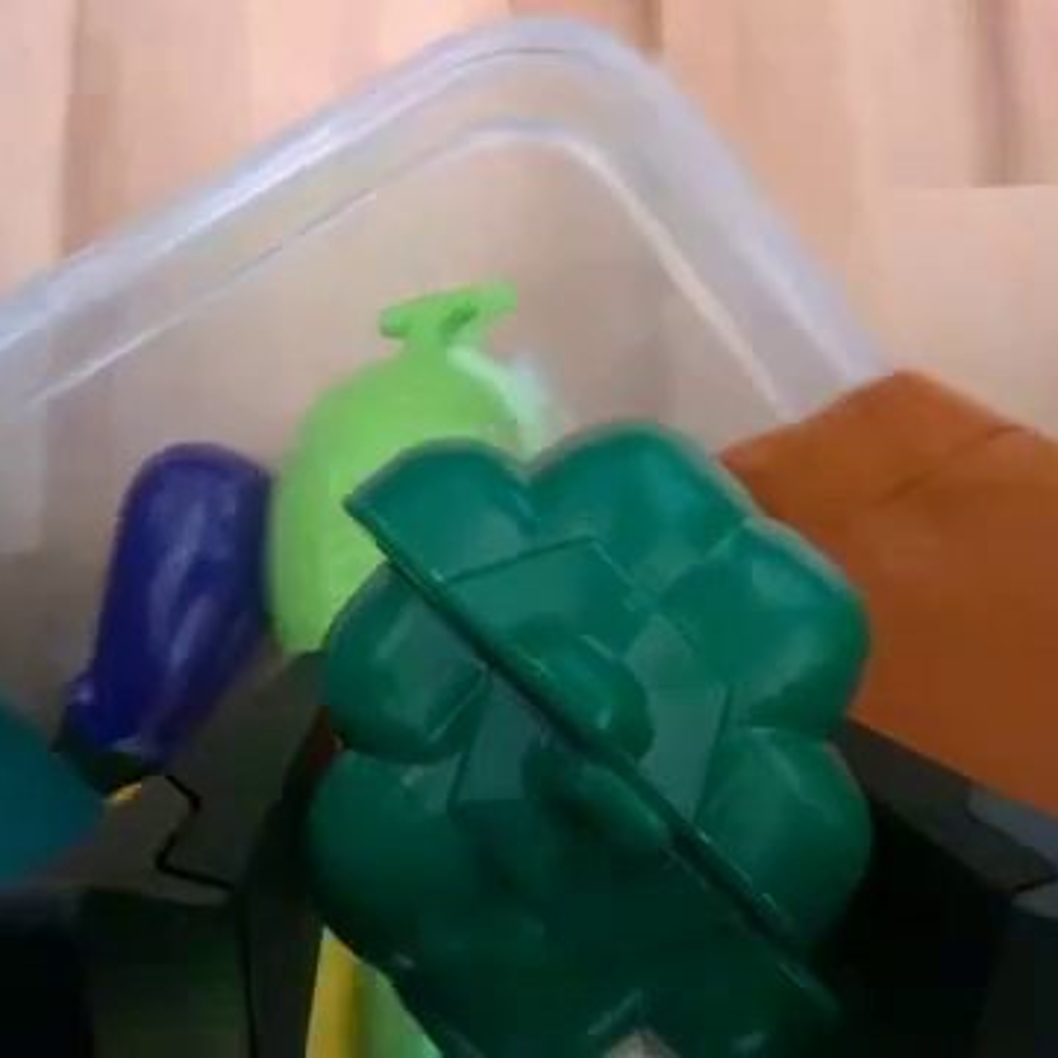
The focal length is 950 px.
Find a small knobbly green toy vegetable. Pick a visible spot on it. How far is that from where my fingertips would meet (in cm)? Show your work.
Where the fingertips would meet: pixel (516, 702), depth ≈ 10.9 cm
Small knobbly green toy vegetable: pixel (589, 812), depth ≈ 6.4 cm
Ahead = object depth − fingertip depth = 6.4 − 10.9 = -4.5 cm
Right of the fingertips ≈ 0.1 cm
Down from the fingertips ≈ 0.0 cm
Total distance = √(ahead² + right² + down²) = √((-4.5)² + 0.1² + 0.0²) = 4.5 cm
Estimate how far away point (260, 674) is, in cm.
18.5
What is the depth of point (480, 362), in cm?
16.2
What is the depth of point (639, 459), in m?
0.070
